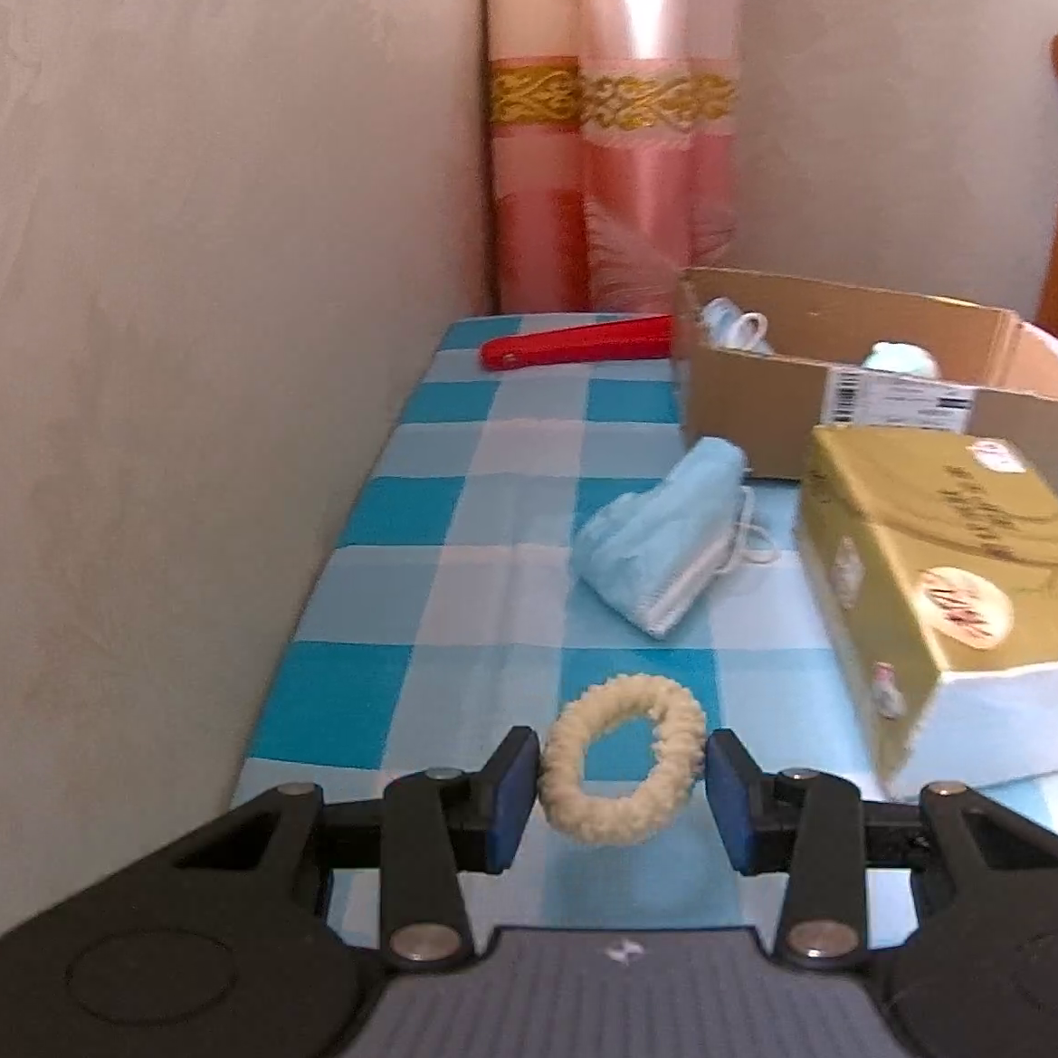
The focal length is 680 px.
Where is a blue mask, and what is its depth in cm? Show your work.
Pixel: (649, 553)
Edges: (644, 493), (710, 582)
Size in pixels = sqrt((710 - 644)^2 + (582 - 493)^2) = 111 px
Physical size: about 4.3 cm
Depth = focal length * physical size / size in pixels = 680 * 4.3 / 111 = 26.3 cm
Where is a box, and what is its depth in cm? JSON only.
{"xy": [996, 655], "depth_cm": 16.0}
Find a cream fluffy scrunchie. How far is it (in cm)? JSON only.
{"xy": [679, 725], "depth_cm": 15.3}
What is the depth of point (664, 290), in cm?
55.0
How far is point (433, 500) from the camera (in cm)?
31.2
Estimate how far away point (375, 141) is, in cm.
28.3
